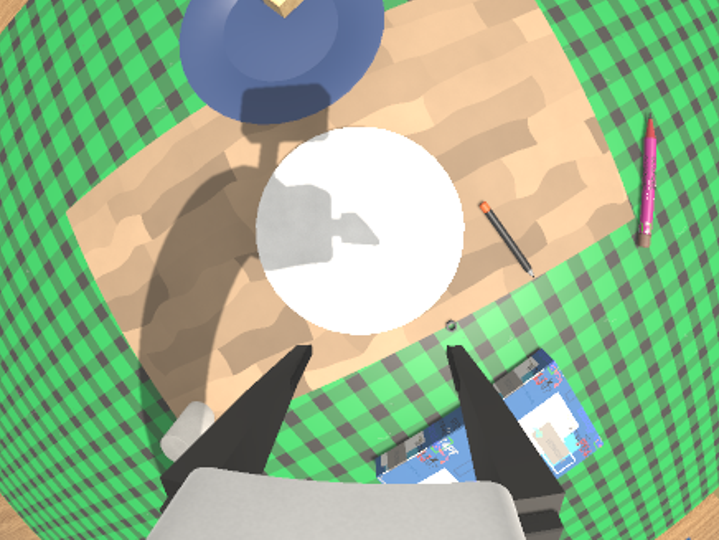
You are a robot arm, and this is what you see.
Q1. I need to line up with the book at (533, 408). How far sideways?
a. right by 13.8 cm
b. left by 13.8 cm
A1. a

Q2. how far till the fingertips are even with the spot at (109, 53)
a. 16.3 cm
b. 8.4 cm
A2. a

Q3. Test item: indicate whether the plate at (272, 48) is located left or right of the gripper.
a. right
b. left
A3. b

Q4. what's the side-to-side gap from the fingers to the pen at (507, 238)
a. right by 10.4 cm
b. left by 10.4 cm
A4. a

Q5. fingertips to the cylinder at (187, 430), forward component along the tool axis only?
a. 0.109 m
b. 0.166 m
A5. a

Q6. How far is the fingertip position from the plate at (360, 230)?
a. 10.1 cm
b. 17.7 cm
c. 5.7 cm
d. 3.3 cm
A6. b

